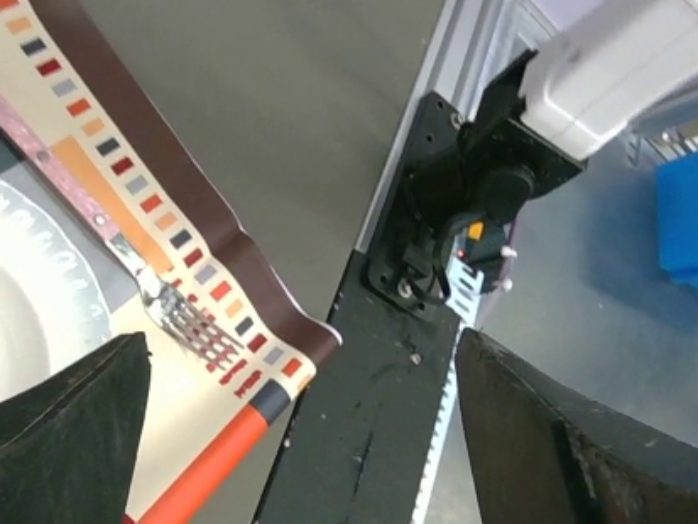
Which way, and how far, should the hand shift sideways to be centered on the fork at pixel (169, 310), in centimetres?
left by 7.7 centimetres

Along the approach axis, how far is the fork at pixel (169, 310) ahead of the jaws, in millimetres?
roughly 151 millimetres

